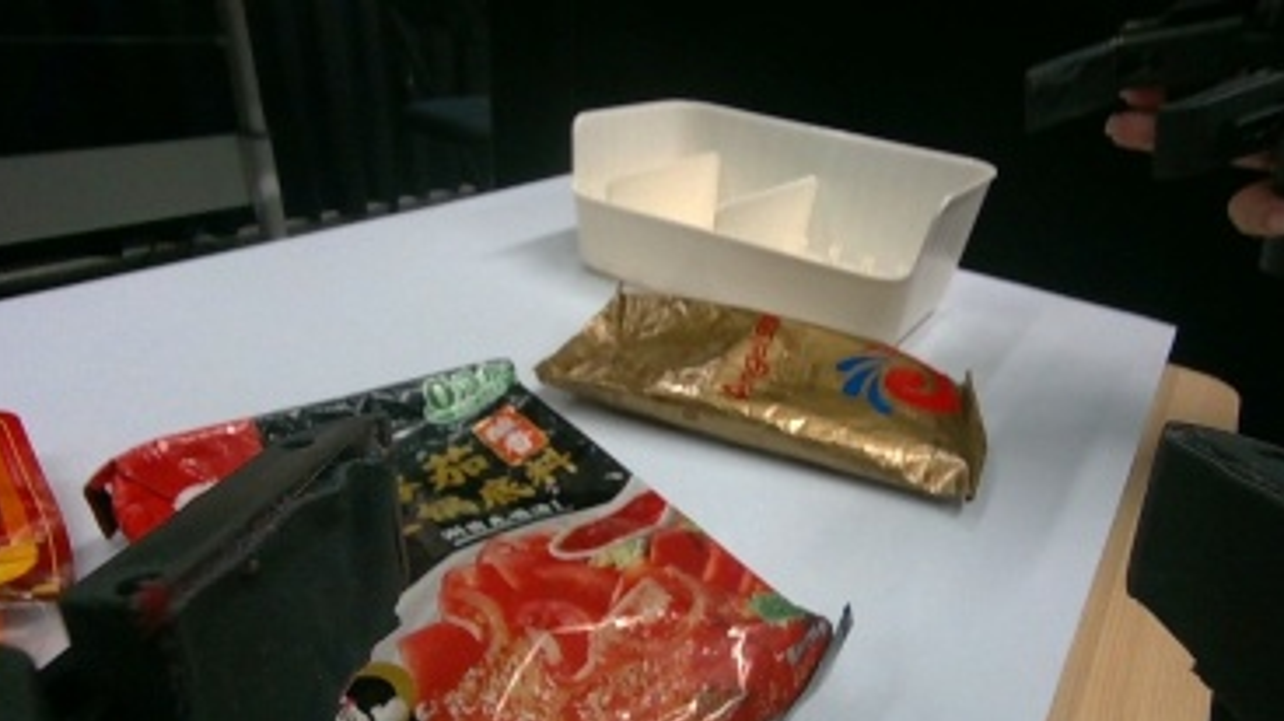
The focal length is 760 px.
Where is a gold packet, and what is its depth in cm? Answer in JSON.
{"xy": [785, 386], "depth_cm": 33.4}
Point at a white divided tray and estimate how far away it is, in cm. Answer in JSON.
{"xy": [753, 211], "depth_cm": 45.3}
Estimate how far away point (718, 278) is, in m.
0.43
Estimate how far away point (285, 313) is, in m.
0.40
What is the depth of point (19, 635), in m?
0.21
